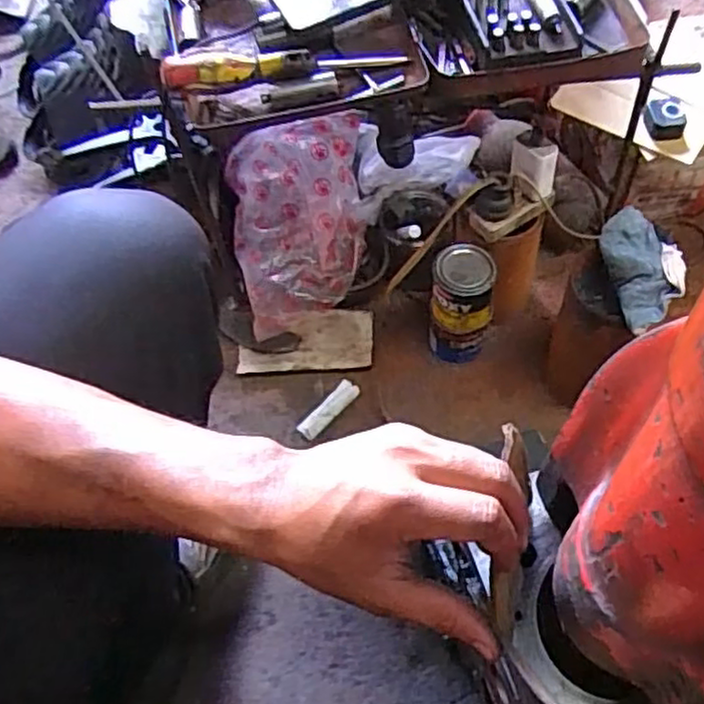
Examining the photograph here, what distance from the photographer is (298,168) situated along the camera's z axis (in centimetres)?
85.5

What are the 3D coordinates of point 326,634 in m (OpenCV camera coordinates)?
(-0.021, 0.287, 0.735)

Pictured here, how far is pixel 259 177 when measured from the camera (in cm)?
87.7

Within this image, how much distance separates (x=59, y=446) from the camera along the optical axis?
0.37 meters

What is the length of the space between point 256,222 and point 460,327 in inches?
10.60

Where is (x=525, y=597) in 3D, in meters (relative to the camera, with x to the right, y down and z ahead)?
(0.107, 0.150, 0.419)

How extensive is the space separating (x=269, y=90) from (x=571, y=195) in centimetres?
43.0

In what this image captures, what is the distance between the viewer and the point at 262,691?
0.71 meters

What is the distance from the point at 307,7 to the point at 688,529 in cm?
63.2

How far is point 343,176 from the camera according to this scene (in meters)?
0.84

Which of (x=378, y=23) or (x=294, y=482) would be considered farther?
(x=378, y=23)

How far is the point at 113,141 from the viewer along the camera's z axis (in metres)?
0.89

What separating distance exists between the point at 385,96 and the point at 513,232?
0.24 m

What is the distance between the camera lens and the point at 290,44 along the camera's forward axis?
64.2cm

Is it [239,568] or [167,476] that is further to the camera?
[239,568]

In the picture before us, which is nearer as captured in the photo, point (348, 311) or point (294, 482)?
point (294, 482)

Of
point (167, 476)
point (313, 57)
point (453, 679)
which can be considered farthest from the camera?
point (453, 679)

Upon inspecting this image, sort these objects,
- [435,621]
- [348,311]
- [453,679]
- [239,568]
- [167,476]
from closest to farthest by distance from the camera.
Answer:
1. [435,621]
2. [167,476]
3. [453,679]
4. [239,568]
5. [348,311]

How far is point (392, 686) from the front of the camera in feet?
2.30

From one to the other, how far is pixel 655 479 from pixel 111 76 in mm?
904

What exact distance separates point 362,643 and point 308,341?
1.207 feet

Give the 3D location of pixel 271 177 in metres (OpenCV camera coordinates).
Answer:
(-0.087, -0.204, 0.870)

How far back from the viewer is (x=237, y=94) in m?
0.63
